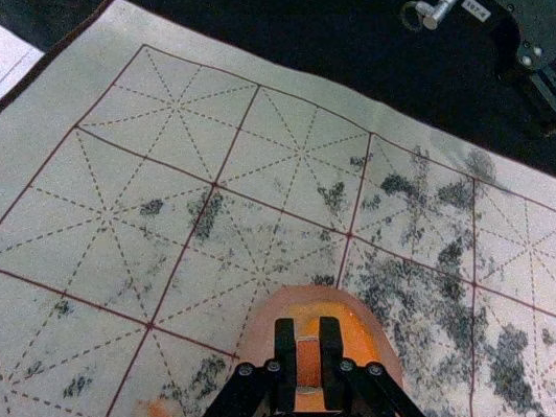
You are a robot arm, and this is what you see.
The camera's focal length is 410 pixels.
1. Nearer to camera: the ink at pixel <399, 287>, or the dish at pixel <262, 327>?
Pretty sure it's the dish.
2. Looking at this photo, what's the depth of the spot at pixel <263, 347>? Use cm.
Its depth is about 22.6 cm.
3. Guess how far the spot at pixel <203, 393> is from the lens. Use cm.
Its depth is about 21.9 cm.
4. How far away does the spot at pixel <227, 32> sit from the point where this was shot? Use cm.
About 35.6 cm.
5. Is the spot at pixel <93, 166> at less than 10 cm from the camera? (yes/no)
No
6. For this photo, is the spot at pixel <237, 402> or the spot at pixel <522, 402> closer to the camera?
It looks like the spot at pixel <237, 402> is nearer.
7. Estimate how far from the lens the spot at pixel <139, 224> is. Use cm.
The depth is 25.5 cm.
